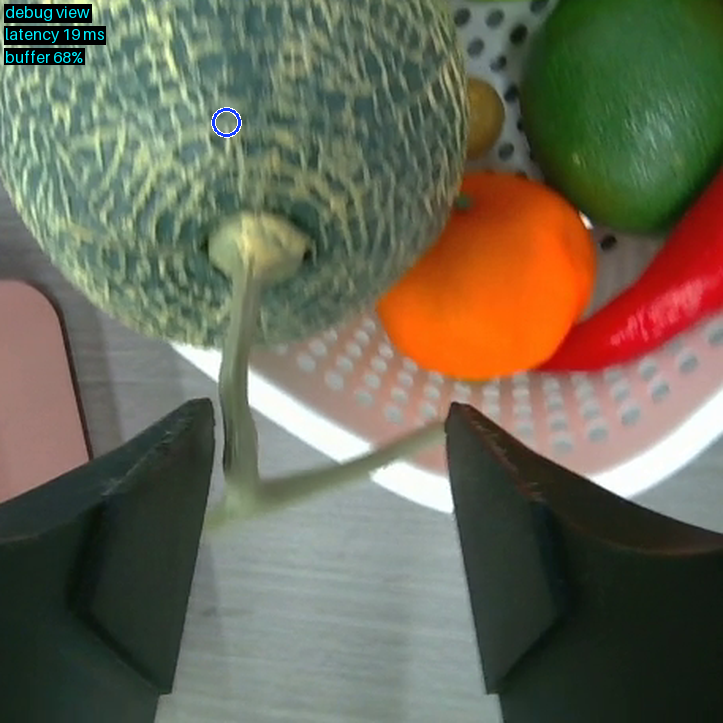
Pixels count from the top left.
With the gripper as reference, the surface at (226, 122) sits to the left.
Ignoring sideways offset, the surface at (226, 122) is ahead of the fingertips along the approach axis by 0.019 metres.
